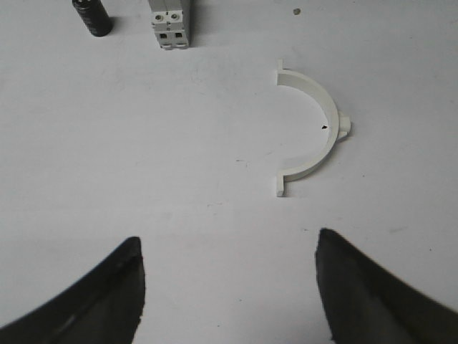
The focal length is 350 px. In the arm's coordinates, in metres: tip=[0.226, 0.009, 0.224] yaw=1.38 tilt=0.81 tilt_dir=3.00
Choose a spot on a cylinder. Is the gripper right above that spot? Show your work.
Cylinder: at (91, 11)
Where the gripper would land: (248, 306)
Gap right in the image ≈ -0.166 m
Gap up in the image ≈ 0.311 m
Image right, in the arm's axes = (cos(yaw), sin(yaw)) = (cos(1.38), sin(1.38)) = (0.190, 0.982)
Image up, in the arm's axes = (-sin(yaw), cos(yaw)) = (-0.982, 0.190)
Move = gap right × image right + gap up × image up = -0.166 × (0.190, 0.982) + 0.311 × (-0.982, 0.190) = (-0.337, -0.104) m
Target = tip + move = (0.226, 0.009) + (-0.337, -0.104) = (-0.111, -0.095) m
Length of the move = √((-0.337)² + (-0.104)²) = 0.353 m
Lined up (within 0.02 m)? 0.353 ≥ 0.02, so no
